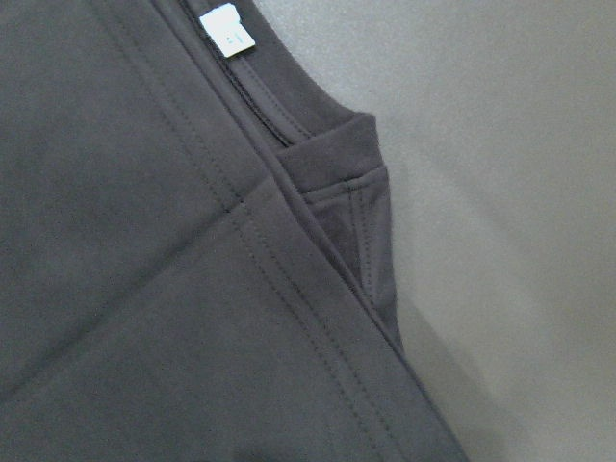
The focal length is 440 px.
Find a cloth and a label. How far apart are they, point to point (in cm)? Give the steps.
Cloth: at (197, 295), depth: about 15.2 cm
Label: at (221, 23), depth: about 15.9 cm
Offset across the image: about 9.6 cm
Depth offset = 15.9 - 15.2 = 0.7 cm
Distance = sqrt(offset across the image^2 + depth offset^2) = sqrt(9.6^2 + 0.7^2) = 9.6 cm
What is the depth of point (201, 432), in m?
0.149
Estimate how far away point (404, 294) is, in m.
0.153
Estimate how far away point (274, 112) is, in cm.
15.6
